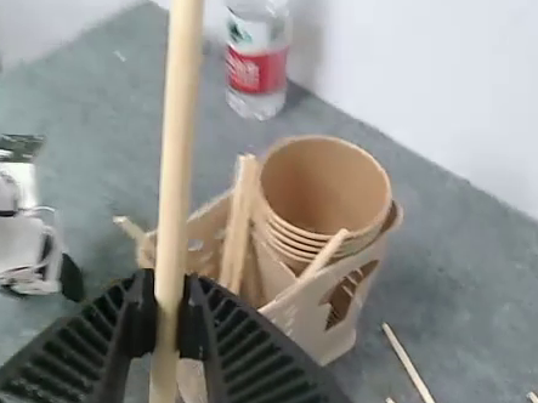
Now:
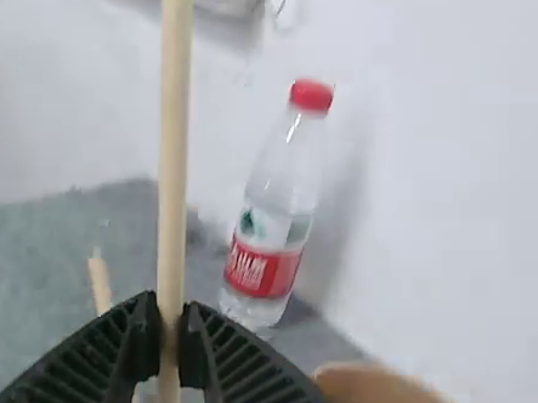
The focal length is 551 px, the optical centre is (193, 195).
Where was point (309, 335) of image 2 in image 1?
[306, 112]
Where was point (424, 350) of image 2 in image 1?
[398, 102]
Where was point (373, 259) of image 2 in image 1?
[348, 37]
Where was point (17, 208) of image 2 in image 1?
[45, 64]
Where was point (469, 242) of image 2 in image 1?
[420, 5]
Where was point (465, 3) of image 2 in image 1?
out of view
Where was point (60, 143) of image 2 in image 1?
out of view
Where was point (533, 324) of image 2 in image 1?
[476, 62]
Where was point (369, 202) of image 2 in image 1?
out of view
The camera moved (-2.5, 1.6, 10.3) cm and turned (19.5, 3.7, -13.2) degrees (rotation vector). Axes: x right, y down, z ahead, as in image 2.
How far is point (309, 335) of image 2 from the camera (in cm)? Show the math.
Match in image 1: (306, 112)
Lens distortion: small
Without the rotation = (306, 112) rotated by (-19.5, -3.7, 13.2) degrees = (265, 324)
Shift in x = 265 - 309 = -44 px
Pixels from centre = 265 - 193 = 72 px
Depth = (focal length · move right - pixels from centre · move ahead) / shift = (551 · (-2.5) - 72 · 10.3) / (-44) = (-1377.5 - 741.6) / (-44) = -2119.1 / (-44) = 48.2 cm
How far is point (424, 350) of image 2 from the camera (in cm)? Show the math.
Match in image 1: (398, 102)
Lens distortion: small
Without the rotation = (398, 102) rotated by (-19.5, -3.7, 13.2) degrees = (355, 335)
Shift in x = 355 - 424 = -69 px
Pixels from centre = 355 - 193 = 162 px
Depth = (focal length · move right - pixels from centre · move ahead) / shift = (551 · (-2.5) - 162 · 10.3) / (-69) = (-1377.5 - 1668.6) / (-69) = -3046.1 / (-69) = 44.1 cm
